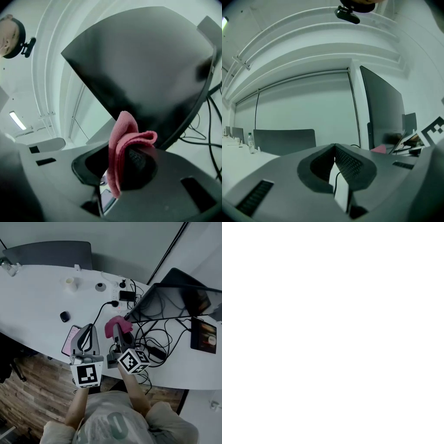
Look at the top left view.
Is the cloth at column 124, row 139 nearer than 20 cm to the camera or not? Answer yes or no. Yes
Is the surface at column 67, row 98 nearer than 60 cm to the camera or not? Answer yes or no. No
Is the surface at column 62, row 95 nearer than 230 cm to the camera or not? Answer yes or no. Yes
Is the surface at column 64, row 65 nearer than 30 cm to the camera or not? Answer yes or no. No
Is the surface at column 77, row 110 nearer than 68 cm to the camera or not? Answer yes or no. No
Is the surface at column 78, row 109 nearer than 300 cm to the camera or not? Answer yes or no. Yes
